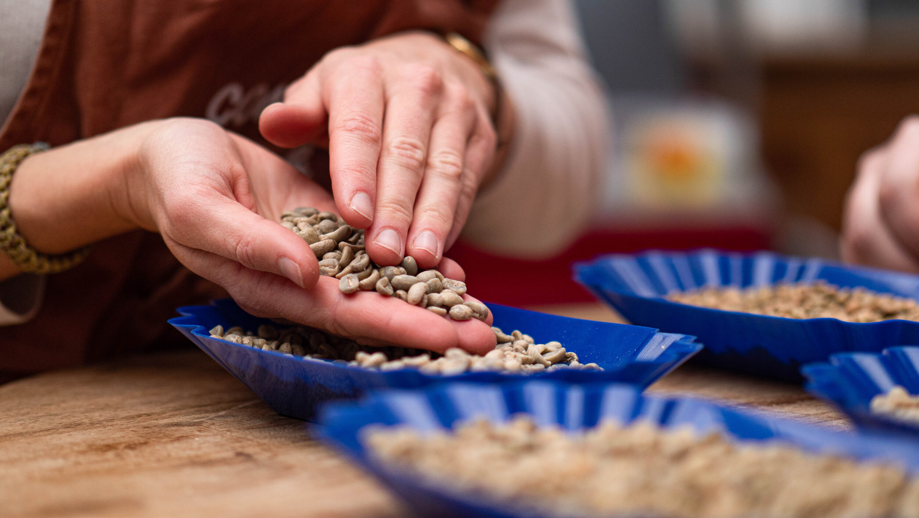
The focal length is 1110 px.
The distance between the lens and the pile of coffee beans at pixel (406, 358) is 39.3 cm.
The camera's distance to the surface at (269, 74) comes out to 57.9 cm.
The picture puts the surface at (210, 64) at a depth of 55.1 cm.
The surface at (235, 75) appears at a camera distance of 56.7 cm.
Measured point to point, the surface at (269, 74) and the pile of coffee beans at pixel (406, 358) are 24.1 cm apart.
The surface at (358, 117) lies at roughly 45.0 cm from the camera.
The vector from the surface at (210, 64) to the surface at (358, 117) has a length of 13.6 cm.
